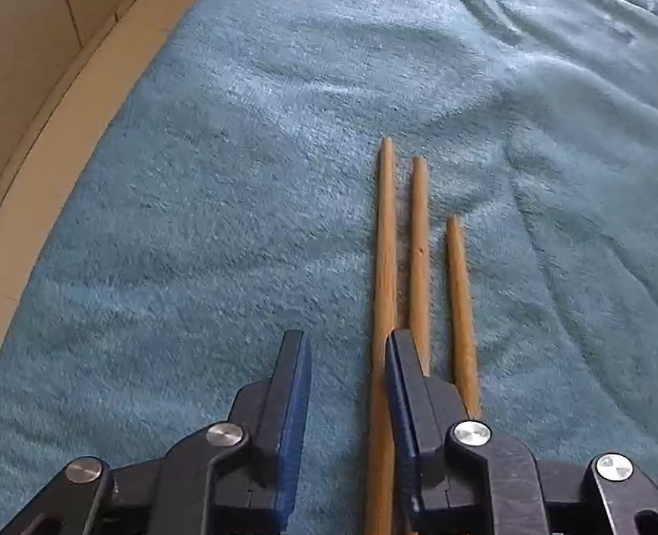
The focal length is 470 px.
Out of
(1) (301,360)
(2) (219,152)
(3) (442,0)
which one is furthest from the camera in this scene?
(3) (442,0)

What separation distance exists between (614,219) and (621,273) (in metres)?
0.025

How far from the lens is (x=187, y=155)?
5.85 inches

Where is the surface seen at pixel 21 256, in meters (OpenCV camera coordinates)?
(-0.650, -0.007, 0.833)

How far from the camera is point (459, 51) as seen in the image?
19.1cm

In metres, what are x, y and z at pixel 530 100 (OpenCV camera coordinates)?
(0.091, -0.074, 0.188)

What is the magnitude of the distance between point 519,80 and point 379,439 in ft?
0.547

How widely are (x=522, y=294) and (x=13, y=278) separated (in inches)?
38.68

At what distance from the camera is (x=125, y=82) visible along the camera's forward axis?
1017 mm

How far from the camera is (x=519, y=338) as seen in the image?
14.8 centimetres

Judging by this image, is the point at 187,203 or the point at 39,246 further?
the point at 39,246

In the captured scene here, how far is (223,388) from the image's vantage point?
12.6cm

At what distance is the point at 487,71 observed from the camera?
189 millimetres

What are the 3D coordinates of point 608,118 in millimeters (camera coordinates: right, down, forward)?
(141, -73, 196)

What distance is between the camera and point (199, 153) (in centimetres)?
15.0

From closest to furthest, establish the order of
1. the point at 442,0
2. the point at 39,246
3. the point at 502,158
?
the point at 502,158
the point at 442,0
the point at 39,246

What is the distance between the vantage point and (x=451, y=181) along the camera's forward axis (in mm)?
165

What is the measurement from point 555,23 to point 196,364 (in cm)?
25.3

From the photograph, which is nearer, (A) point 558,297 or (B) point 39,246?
(A) point 558,297

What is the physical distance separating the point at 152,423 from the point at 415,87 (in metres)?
0.156

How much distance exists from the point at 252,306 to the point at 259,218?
2.9 cm

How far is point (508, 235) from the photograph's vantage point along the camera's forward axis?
16.1 cm

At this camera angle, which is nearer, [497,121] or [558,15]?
[497,121]
